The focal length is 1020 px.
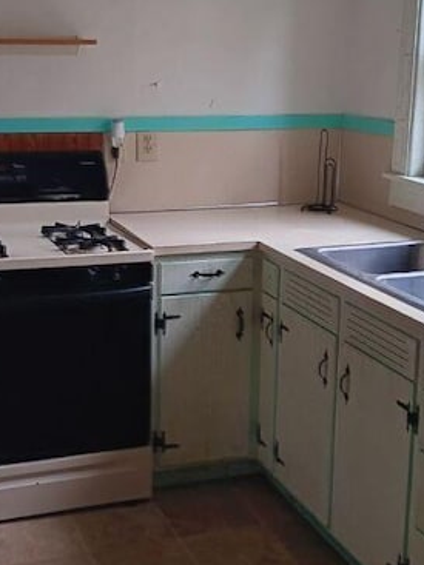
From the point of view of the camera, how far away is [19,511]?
10.8 feet

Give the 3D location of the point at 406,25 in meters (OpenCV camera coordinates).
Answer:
(0.69, -0.92, 3.69)

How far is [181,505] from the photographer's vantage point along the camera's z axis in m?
3.47

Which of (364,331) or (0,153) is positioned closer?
(364,331)

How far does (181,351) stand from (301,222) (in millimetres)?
720

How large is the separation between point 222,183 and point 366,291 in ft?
4.26

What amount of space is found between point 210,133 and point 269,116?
10.3 inches

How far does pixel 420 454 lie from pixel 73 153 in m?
1.79

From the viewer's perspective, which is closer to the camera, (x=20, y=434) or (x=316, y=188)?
(x=20, y=434)

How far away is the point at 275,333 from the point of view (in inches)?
134

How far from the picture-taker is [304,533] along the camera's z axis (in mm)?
3302

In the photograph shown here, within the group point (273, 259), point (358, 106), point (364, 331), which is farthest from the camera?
point (358, 106)

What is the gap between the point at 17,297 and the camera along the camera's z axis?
10.3 ft

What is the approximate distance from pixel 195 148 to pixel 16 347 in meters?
1.19

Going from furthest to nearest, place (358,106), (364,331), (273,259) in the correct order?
1. (358,106)
2. (273,259)
3. (364,331)

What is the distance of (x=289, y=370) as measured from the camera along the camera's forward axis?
3.33m

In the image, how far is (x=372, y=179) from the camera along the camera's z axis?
3.99m

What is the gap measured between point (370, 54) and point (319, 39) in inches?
8.9

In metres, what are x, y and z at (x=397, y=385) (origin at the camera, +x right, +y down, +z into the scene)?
(0.48, 0.27, 2.70)

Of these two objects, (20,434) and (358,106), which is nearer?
(20,434)

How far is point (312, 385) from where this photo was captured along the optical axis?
318 centimetres

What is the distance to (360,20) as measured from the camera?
402 cm

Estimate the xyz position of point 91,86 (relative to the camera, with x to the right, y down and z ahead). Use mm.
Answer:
(-446, -726, 3761)
